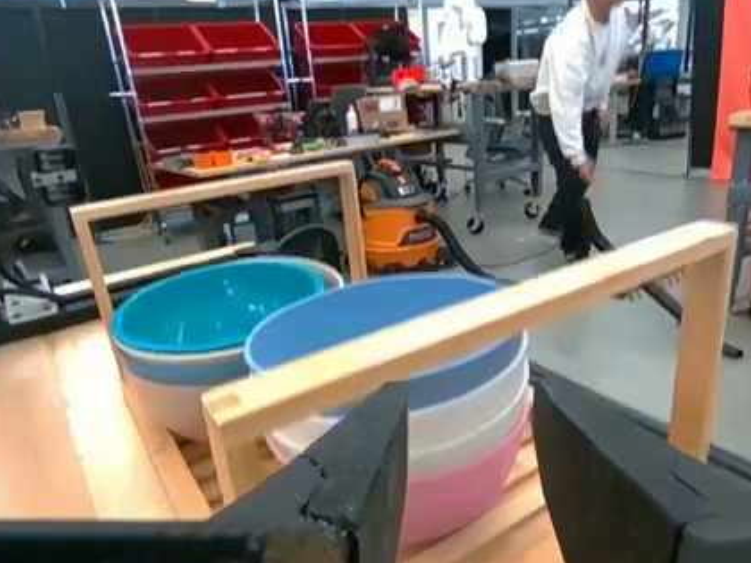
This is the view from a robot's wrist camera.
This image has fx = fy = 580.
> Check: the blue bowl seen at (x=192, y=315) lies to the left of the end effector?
Yes.
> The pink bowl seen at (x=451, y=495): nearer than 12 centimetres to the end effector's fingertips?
No.
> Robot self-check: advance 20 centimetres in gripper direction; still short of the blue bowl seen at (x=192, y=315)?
Yes.
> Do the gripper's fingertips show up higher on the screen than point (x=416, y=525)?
Yes.
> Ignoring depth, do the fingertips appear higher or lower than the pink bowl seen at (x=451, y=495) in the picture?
Higher.
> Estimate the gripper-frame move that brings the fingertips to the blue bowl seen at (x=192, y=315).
Left: 19.0 centimetres, down: 11.6 centimetres, forward: 33.7 centimetres.
